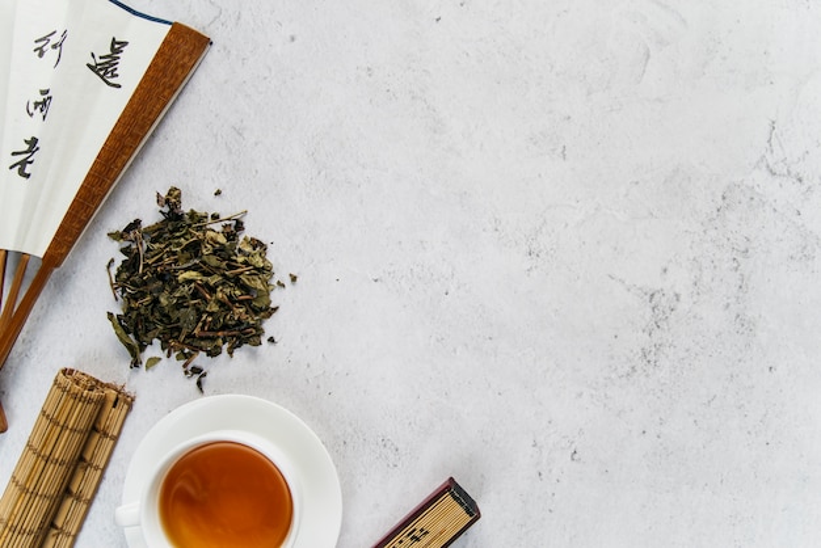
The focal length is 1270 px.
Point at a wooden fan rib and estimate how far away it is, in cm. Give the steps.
Position in the image: (130, 130)
Opposite edges: (51, 258), (193, 30)
Apparent size = √((193 − 51)² + (258 − 30)²) = 269 px
Actual size ≈ 17.5 cm
Depth = focal length × actual size / apparent size = 1270 × 17.5 / 269 = 82.6 cm
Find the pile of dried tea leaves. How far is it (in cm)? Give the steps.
Position in the image: (190, 286)
Opposite edges: (109, 273), (269, 299)
Apparent size = √((269 − 109)² + (299 − 273)²) = 162 px
Actual size ≈ 10.6 cm
Depth = focal length × actual size / apparent size = 1270 × 10.6 / 162 = 83.1 cm
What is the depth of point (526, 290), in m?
0.846
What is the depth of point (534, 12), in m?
0.841
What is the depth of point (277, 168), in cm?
84.6
